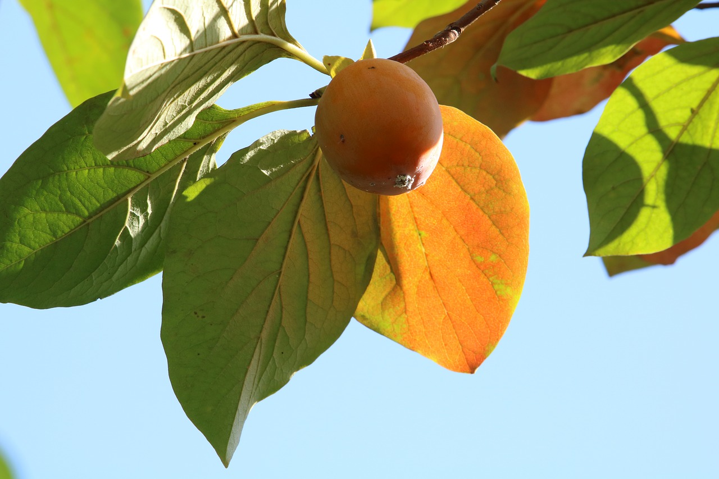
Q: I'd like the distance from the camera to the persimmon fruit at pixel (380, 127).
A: The depth is 42 cm.
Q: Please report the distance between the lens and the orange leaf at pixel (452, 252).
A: I'd say 50 cm.
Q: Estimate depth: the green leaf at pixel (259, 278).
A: Close to 50 cm.
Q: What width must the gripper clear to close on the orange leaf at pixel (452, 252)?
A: roughly 7 cm
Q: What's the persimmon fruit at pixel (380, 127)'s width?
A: Looks like 5 cm.
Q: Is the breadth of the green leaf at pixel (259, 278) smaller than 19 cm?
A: Yes.
